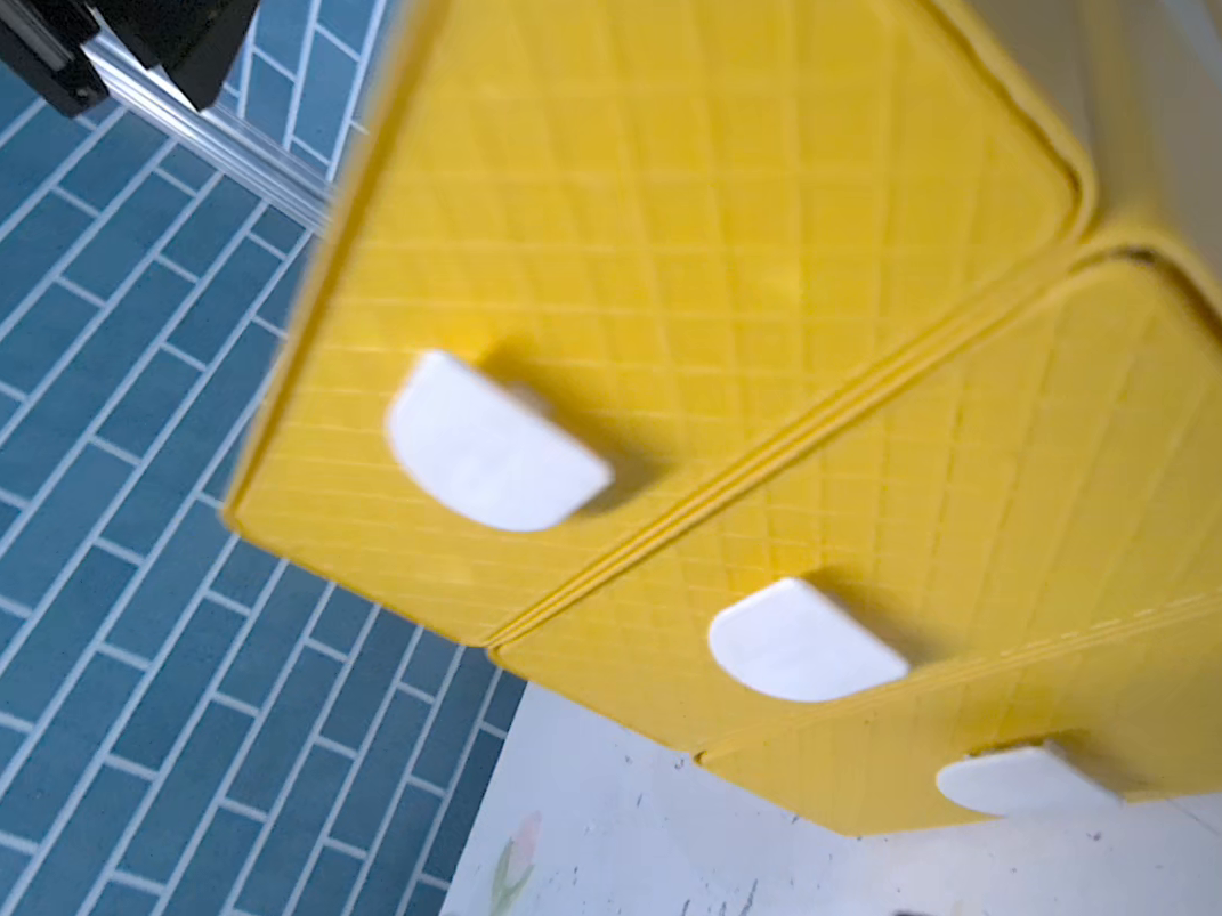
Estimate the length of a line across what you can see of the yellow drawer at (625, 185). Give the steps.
Actual span ≈ 7.7 cm
Endpoints: (387, 94), (963, 314)
Apparent span = sqrt((963 - 387)^2 + (314 - 94)^2) = 617 px
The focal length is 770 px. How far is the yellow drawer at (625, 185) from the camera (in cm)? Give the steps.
Depth = focal length * actual span / apparent span = 770 * 7.7 / 617 = 9.6 cm
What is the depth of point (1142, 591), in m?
0.14
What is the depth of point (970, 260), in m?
0.10
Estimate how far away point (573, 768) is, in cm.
49.9
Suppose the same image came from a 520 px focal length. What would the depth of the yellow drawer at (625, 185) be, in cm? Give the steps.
Depth = focal length * actual span / apparent span = 520 * 7.7 / 617 = 6.5 cm
